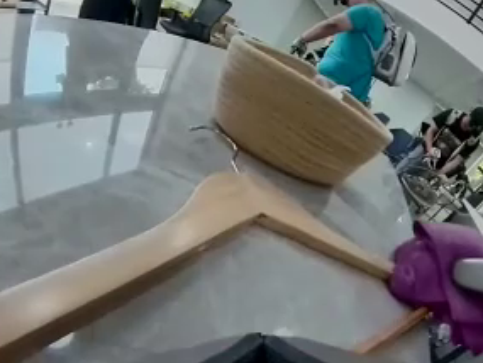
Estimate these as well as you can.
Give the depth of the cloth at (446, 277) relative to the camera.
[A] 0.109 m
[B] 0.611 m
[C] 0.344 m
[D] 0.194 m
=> D
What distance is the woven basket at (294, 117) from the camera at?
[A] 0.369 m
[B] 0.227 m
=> B
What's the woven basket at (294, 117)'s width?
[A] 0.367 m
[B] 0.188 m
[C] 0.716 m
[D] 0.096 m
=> D
